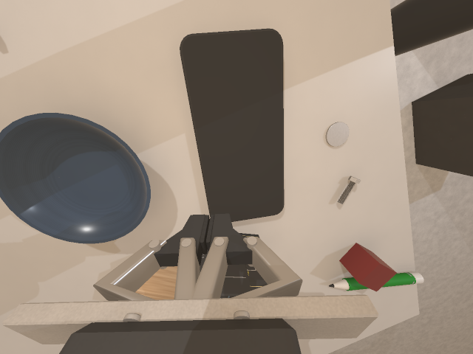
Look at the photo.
Operator: How far ahead of the fingertips, in the direction they point, is the marker?
Robot: 1.8 inches.
Operator: If you want to line up with the bowl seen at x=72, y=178, is it a left or a right move?
Robot: Left.
Operator: How far to go forward till I'm level with the bolt?
Robot: 2.8 inches.
Operator: I'd like the distance from the camera to the cube seen at x=366, y=267.
Robot: 7.5 inches.
Operator: how much do i slide the jaws over and up or down so they're lined up on the spot at pixel x=10, y=179
Robot: Left: 6.1 inches and up: 0.3 inches.
Operator: In image terms, is the cube seen at x=366, y=267 left of the end effector? Yes or no?
Robot: No.
